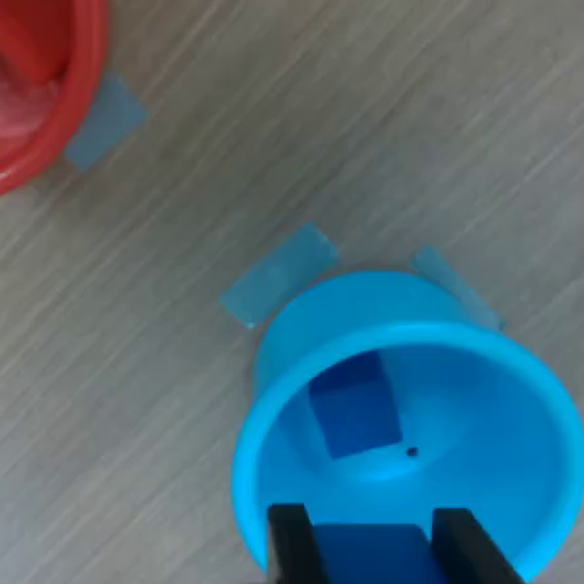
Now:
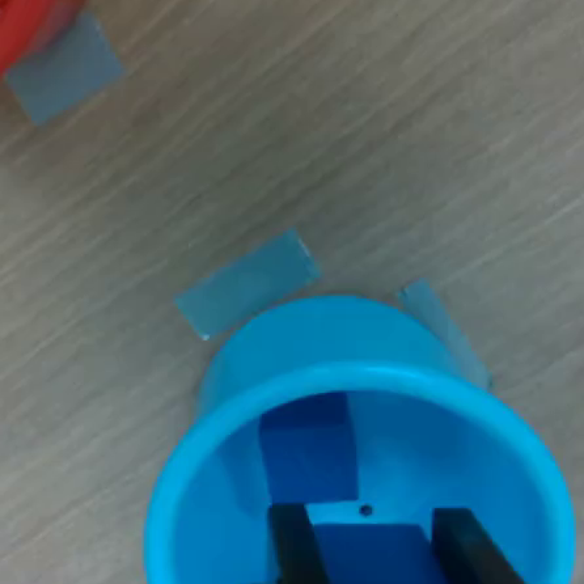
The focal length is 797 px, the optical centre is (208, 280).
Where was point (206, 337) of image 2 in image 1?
[251, 325]
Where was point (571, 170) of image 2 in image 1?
[539, 132]
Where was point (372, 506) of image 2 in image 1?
[416, 447]
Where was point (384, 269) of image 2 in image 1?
[394, 242]
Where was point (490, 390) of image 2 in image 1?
[501, 331]
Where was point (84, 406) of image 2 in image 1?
[156, 402]
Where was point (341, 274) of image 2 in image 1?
[357, 253]
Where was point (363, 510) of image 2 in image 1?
[409, 452]
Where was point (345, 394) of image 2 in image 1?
[376, 353]
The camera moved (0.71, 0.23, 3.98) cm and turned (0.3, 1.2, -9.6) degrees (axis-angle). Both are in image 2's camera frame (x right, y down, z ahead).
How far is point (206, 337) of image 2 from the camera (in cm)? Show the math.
Same point in image 1: (251, 325)
Lens distortion: small
Corrected for the turn = (251, 325) rotated by (-0.3, -1.2, 9.6) degrees = (226, 334)
Disparity in x = 226 - 206 = 20 px
Pixels from centre = 226 - 208 = 18 px
Depth = (focal length * move right - pixels from centre * move ahead) / disparity = (797 * 0.71 - 18 * 3.98) / 20 = (565.87 - 71.64) / 20 = 494.23 / 20 = 24.7 cm
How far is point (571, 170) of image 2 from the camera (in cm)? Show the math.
Same point in image 1: (539, 132)
Lens distortion: small
Corrected for the turn = (539, 132) rotated by (-0.3, -1.2, 9.6) degrees = (539, 193)
Disparity in x = 539 - 571 = -32 px
Pixels from centre = 539 - 208 = 331 px
Depth = (focal length * move right - pixels from centre * move ahead) / disparity = (797 * 0.71 - 331 * 3.98) / (-32) = (565.87 - 1317.38) / (-32) = -751.51 / (-32) = 23.5 cm
